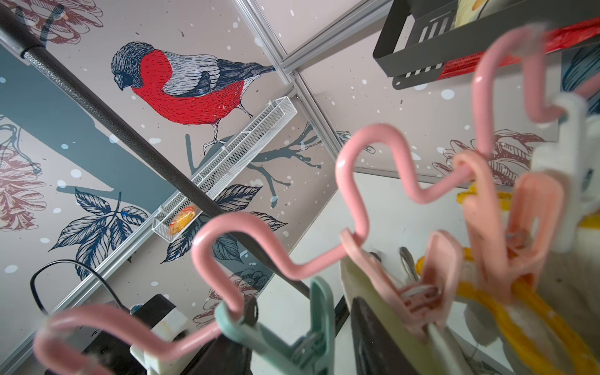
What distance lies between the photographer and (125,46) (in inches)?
18.73

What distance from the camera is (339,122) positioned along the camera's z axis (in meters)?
0.72

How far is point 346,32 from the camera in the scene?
16.72 inches

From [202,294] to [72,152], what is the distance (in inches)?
18.27

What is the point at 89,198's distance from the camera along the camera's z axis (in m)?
0.48

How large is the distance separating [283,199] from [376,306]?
65.2 cm

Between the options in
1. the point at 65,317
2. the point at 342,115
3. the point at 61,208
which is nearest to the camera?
the point at 65,317

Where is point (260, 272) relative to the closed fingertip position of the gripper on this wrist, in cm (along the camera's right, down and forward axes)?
(-14.3, 23.3, 64.0)

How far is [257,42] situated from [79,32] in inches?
15.45

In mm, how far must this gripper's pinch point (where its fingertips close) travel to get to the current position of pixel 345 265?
30

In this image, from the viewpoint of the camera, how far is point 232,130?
0.62 metres

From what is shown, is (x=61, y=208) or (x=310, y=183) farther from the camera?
(x=310, y=183)

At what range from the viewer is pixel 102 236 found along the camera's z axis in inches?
19.74

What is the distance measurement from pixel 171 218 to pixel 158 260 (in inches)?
6.06

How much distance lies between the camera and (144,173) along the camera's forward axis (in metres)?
0.53

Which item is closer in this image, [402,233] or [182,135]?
[402,233]

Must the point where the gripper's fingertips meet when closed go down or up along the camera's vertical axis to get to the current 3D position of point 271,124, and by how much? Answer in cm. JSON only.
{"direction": "up", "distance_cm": 21.5}

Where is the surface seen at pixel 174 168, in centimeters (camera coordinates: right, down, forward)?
(-14.8, -1.8, 24.6)

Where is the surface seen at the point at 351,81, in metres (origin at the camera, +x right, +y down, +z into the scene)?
(0.138, -0.264, 0.572)

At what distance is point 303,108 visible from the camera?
2.378 feet

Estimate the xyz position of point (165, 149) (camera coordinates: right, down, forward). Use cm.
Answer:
(-35.0, -8.7, 54.5)

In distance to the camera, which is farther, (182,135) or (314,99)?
(314,99)

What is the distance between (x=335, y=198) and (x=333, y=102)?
301mm

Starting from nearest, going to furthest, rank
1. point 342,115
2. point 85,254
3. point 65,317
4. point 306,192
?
point 65,317 < point 85,254 < point 342,115 < point 306,192

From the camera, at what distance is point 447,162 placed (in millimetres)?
541

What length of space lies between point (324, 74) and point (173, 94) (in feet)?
1.34

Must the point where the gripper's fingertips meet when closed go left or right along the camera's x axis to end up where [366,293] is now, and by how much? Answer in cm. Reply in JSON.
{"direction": "right", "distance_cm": 3.2}
